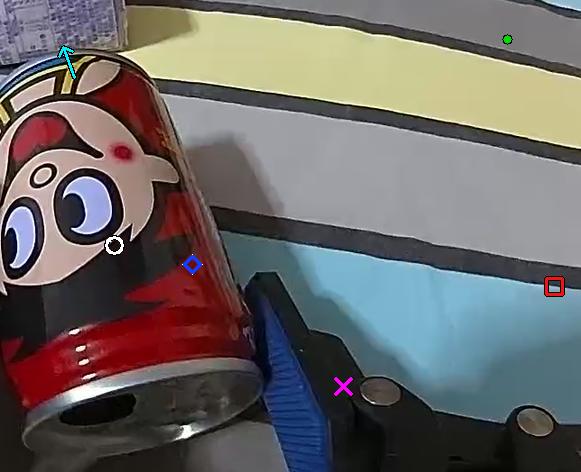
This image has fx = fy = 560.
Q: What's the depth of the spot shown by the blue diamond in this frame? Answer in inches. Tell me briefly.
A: It's 3.8 inches away.
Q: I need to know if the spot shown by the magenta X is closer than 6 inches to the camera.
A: Yes.
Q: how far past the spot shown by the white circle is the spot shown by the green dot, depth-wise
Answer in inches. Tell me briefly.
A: Something like 5.4 inches.
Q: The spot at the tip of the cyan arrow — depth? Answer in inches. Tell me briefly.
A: 7.1 inches.
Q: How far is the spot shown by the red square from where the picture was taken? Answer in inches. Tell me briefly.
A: That's 6.3 inches.
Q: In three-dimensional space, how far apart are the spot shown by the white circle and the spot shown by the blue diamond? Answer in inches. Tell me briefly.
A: Around 0.6 inches.
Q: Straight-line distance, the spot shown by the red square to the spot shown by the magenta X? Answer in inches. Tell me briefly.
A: I'd say 4.1 inches.
